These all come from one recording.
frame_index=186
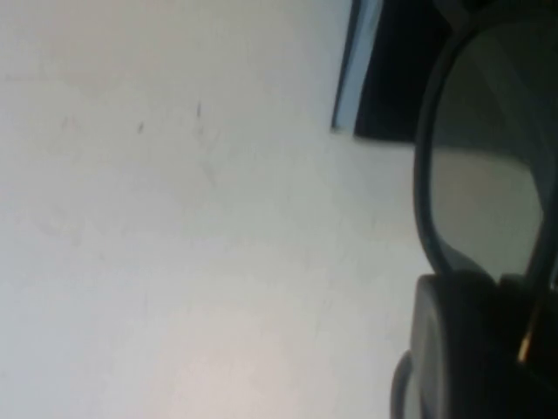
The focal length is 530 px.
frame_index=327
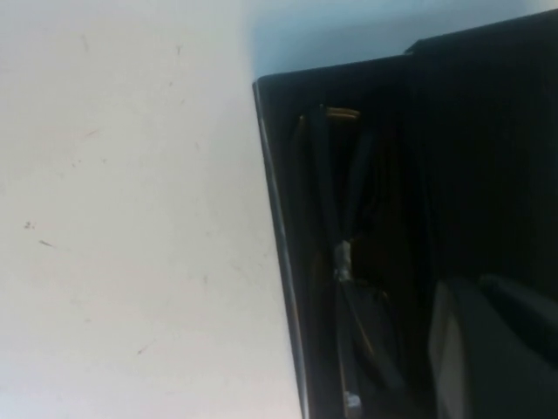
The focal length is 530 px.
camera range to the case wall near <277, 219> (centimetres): 23.3
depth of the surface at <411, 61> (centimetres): 23.0
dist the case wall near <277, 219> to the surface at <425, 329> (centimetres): 8.3
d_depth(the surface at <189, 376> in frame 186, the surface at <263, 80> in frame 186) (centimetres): 4.2
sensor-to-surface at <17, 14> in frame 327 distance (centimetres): 23.9
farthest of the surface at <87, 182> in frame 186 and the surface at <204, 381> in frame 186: surface at <204, 381> in frame 186
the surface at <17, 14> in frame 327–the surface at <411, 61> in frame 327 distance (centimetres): 17.7
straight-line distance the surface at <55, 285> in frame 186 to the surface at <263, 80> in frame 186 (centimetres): 12.8
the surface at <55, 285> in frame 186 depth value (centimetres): 23.6
